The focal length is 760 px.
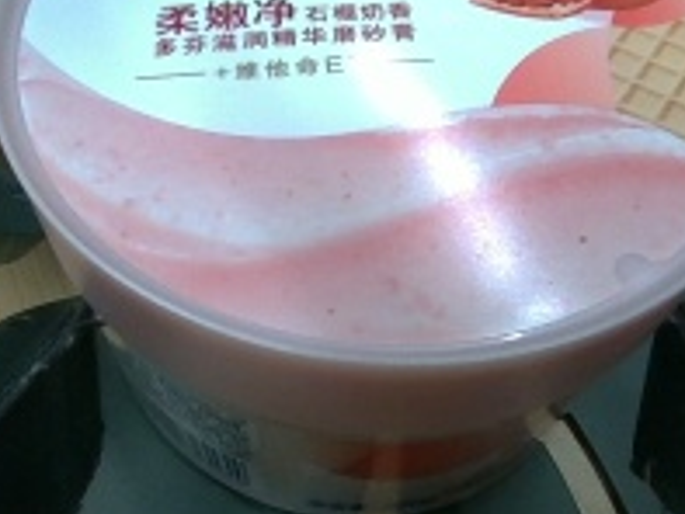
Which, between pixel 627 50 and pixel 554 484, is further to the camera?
pixel 554 484

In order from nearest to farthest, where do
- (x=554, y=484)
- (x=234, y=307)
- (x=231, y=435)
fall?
(x=234, y=307), (x=231, y=435), (x=554, y=484)

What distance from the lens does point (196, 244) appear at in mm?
67

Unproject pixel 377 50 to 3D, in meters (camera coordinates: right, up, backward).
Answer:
(0.004, 0.023, -0.087)

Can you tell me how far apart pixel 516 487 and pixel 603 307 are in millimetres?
80

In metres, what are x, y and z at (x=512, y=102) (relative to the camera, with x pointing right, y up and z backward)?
(0.017, 0.015, -0.077)

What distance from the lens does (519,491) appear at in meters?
0.136

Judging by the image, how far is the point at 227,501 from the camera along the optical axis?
13.0cm

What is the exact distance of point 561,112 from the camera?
7.7 cm

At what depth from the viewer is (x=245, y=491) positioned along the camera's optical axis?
12.3 cm

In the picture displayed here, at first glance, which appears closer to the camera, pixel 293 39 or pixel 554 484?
pixel 293 39

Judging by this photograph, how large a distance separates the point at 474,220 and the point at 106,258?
0.033 meters

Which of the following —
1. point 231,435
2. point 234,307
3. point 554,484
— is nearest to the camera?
point 234,307

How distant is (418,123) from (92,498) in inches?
3.61

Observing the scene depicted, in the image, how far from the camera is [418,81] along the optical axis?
0.258 feet

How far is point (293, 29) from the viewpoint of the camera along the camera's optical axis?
9.3cm

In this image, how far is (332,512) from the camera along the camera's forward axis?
12.1cm

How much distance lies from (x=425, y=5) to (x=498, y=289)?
0.045 meters

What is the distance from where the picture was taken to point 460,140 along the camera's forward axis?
0.244 ft

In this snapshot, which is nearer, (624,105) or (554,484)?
(624,105)

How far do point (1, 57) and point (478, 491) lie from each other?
10.1 cm

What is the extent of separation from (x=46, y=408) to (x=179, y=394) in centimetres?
1.8

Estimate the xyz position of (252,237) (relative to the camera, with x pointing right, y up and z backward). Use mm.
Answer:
(-8, 2, -68)
